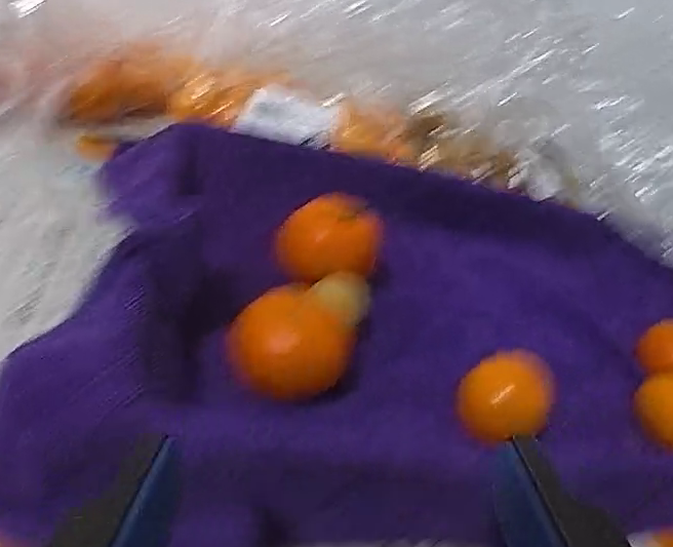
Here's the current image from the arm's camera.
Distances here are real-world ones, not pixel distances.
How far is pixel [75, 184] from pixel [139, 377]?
about 179 mm

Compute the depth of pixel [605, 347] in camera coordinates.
about 300 mm

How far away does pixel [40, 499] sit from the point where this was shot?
about 141 mm

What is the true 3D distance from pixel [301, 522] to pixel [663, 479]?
about 127 mm

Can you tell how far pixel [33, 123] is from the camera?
about 304 mm

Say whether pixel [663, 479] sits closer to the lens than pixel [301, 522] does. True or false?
false

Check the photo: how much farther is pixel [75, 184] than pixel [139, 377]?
about 141 mm

